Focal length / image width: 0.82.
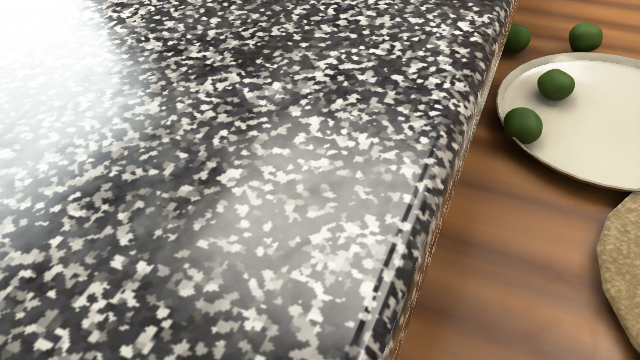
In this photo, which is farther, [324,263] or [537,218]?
[537,218]

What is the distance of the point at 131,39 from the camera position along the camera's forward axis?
1.210 feet

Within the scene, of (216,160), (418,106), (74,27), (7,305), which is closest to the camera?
(7,305)

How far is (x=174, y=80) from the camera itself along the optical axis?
330mm

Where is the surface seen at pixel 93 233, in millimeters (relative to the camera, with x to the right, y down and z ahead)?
(-105, 25, 245)

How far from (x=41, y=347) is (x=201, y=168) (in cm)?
10.9

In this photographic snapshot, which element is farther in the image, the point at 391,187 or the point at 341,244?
the point at 391,187

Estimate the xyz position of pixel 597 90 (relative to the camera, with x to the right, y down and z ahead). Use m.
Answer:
(0.271, -0.087, 0.514)

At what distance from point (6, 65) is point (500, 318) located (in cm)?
37.4

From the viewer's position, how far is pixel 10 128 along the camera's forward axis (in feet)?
0.998

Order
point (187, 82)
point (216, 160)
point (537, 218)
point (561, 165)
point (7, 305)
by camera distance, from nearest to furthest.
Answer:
1. point (7, 305)
2. point (216, 160)
3. point (187, 82)
4. point (537, 218)
5. point (561, 165)

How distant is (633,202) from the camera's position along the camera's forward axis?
407 mm

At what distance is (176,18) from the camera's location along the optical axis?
0.387 metres

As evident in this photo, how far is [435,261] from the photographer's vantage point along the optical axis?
1.287 feet

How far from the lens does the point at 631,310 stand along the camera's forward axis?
0.343 meters

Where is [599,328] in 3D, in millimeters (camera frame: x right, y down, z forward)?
(185, 98, 348)

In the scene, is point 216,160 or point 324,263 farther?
point 216,160

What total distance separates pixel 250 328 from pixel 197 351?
0.070 feet

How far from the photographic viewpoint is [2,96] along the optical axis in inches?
12.90

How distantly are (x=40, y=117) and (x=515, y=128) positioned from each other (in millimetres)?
366

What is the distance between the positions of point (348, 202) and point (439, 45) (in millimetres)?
150

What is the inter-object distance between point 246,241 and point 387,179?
2.97 inches

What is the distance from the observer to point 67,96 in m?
0.324
